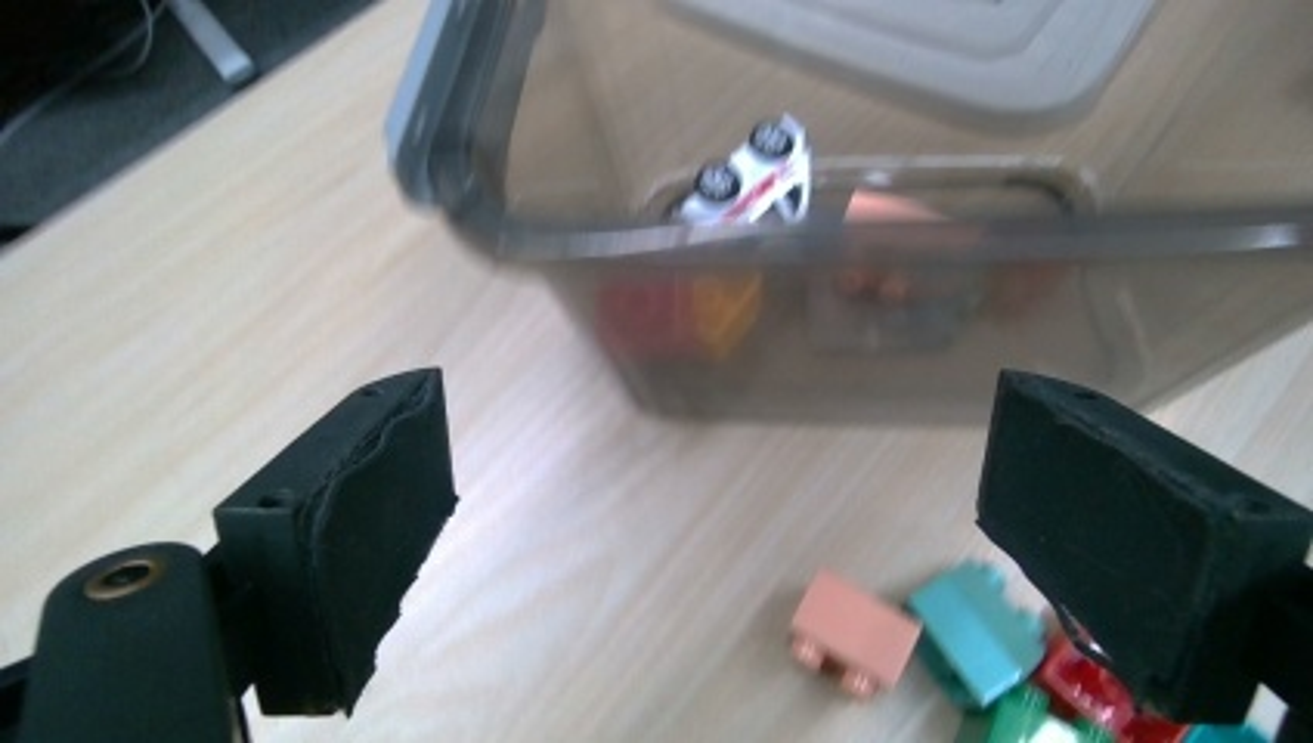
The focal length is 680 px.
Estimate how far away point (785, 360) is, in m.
0.20
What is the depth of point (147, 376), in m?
0.31
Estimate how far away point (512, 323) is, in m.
0.29
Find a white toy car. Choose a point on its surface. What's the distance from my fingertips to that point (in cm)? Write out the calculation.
Where the fingertips would meet: at (713, 416), depth: about 11.4 cm
White toy car: at (754, 184), depth: about 25.1 cm
Ahead = object depth - fingertip depth = 25.1 - 11.4 = 13.7 cm
Right of the fingertips: about 2.7 cm
Down from the fingertips: about -7.8 cm
Straight-line distance = sqrt(ahead^2 + right^2 + down^2) = sqrt(13.7^2 + 2.7^2 + (-7.8)^2) = 16.0 cm
